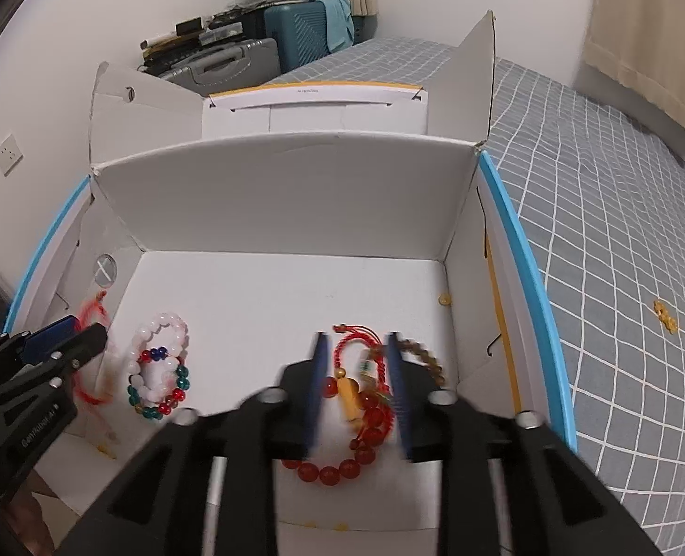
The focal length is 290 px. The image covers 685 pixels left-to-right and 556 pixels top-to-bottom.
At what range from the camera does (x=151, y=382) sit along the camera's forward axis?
19.1 centimetres

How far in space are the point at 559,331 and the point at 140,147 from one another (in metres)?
0.47

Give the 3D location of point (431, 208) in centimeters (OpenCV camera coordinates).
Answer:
(6.6, -5.2, 20.2)

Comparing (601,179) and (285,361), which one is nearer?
(285,361)

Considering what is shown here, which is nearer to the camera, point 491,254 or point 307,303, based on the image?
point 491,254

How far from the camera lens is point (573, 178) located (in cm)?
36.7

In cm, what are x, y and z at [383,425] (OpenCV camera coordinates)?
(2.5, 9.6, 16.9)

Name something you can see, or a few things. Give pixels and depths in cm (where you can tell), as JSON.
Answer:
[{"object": "brown bead bracelet", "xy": [430, 362]}, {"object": "small gold trinket", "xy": [665, 321]}, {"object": "gold charm", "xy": [349, 399], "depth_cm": 17.9}, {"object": "box", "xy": [306, 191], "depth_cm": 20.2}, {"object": "red bead bracelet", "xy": [335, 472]}, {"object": "grey checked bedsheet", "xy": [611, 247]}]

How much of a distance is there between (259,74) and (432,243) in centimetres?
81.6

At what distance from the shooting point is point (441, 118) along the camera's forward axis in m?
0.27

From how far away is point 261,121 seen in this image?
366 mm

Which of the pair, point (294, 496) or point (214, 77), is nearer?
point (294, 496)

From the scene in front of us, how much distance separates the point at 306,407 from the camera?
78 mm

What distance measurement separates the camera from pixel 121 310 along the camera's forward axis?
0.23m

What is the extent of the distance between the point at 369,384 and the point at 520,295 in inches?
4.77

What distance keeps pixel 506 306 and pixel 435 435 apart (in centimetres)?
8.0

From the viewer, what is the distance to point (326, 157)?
17.8 cm

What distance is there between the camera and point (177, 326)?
0.21 metres
